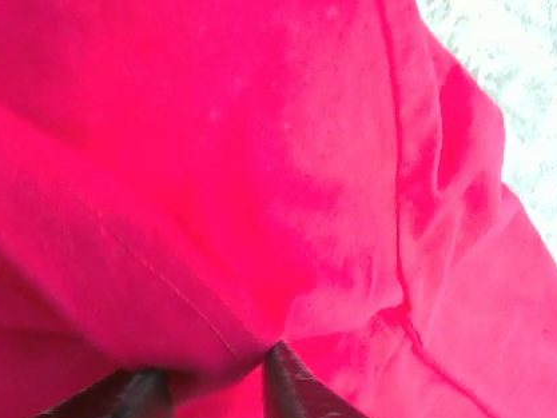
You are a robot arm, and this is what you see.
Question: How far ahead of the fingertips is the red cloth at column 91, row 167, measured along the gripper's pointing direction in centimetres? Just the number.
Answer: 2.0

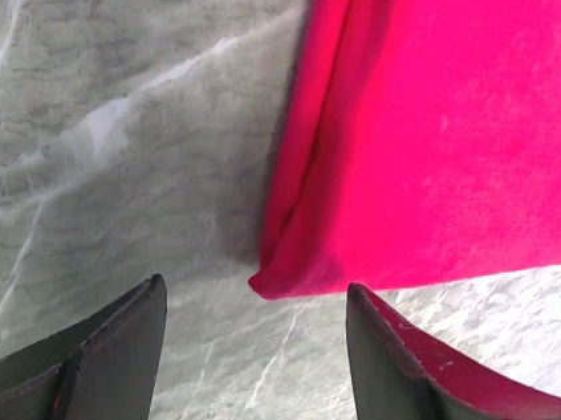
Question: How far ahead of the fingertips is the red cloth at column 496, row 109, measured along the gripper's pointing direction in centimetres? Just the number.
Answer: 6.0

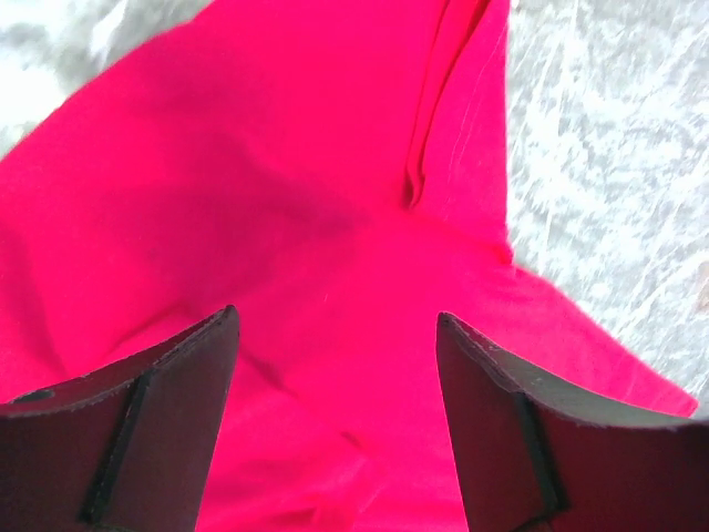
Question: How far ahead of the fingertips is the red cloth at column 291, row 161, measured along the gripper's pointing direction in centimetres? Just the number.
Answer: 7.6

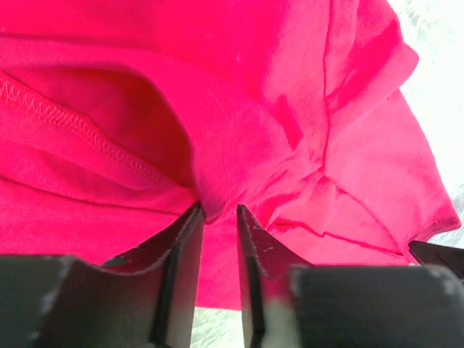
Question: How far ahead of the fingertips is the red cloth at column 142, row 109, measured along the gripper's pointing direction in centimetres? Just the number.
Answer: 2.7

